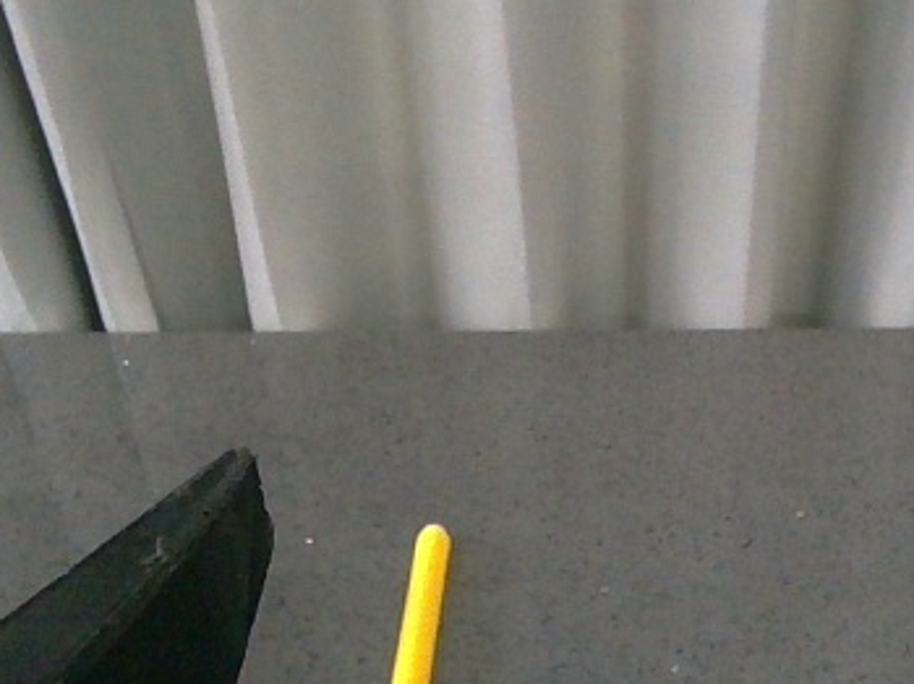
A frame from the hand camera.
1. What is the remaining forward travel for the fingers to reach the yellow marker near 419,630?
I'd say 23 centimeters.
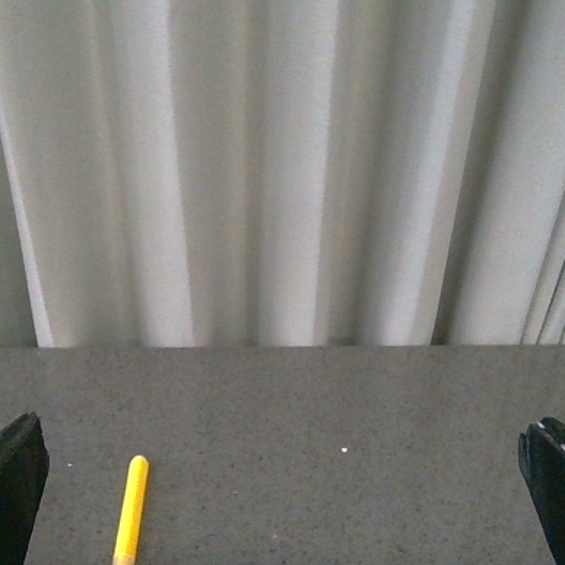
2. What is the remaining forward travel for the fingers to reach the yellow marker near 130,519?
I'd say 22 centimeters.
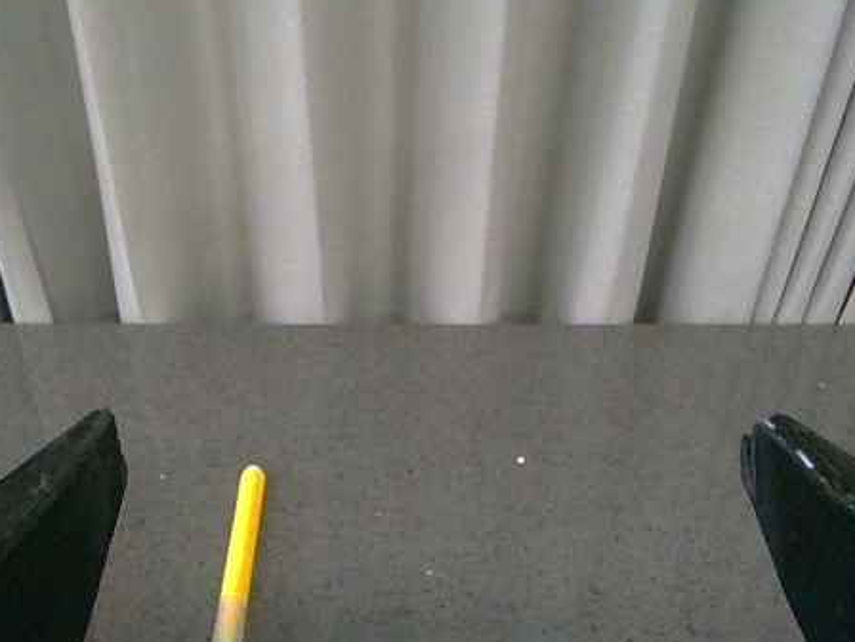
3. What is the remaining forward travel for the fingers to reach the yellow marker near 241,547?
I'd say 23 centimeters.
